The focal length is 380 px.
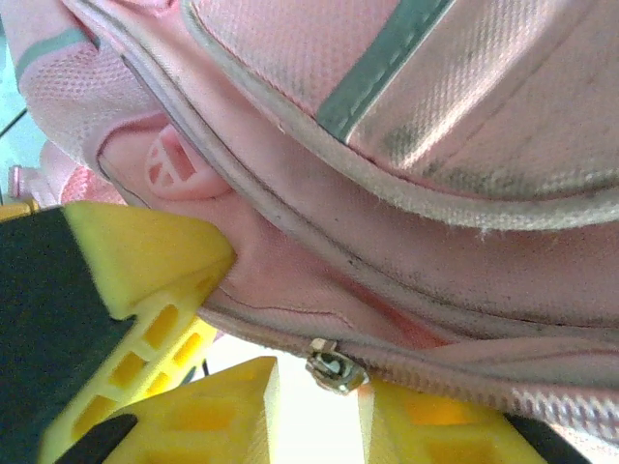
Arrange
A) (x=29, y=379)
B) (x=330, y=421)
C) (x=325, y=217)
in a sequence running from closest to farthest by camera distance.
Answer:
(x=29, y=379) < (x=325, y=217) < (x=330, y=421)

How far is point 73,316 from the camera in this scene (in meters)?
0.074

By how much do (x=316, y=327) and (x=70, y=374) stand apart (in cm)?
4.8

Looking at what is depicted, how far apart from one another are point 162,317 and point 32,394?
3.0 cm

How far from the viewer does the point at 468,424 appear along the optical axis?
0.060 m

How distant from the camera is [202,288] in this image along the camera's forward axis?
96 millimetres

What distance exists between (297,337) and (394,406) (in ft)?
0.088

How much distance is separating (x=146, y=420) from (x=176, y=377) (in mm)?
46

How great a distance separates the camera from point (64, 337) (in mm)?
72

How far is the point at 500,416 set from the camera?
0.062 m

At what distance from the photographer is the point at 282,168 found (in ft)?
0.304

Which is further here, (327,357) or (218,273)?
(218,273)

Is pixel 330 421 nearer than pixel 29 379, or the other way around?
pixel 29 379

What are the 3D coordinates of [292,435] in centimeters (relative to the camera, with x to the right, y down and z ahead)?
(-0.8, 9.5, 18.1)

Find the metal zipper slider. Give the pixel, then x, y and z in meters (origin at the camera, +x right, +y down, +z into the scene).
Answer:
[336,366], at (0.005, 0.026, 0.077)

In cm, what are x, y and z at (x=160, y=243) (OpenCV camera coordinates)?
(-3.6, 0.2, 9.1)

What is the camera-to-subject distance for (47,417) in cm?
6.8

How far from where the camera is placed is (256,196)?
0.096 m
